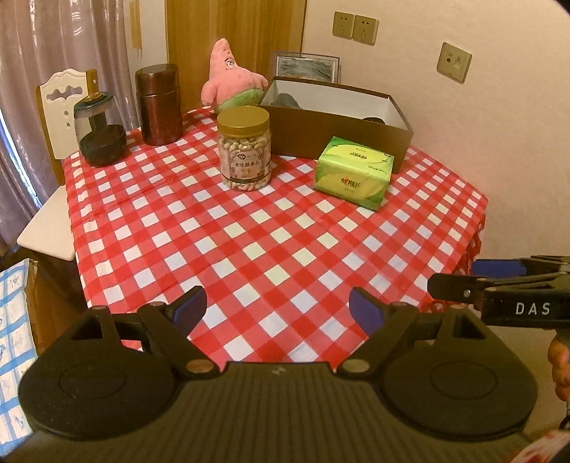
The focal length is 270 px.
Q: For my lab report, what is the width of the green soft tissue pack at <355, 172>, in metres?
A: 0.13 metres.
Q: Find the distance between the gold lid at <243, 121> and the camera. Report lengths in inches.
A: 17 inches.
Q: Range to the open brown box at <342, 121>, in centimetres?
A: 51 centimetres.
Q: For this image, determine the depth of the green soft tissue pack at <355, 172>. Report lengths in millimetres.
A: 444 millimetres.
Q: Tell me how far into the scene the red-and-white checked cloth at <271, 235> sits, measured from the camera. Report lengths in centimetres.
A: 43 centimetres.
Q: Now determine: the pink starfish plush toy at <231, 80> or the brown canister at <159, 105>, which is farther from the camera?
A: The pink starfish plush toy.
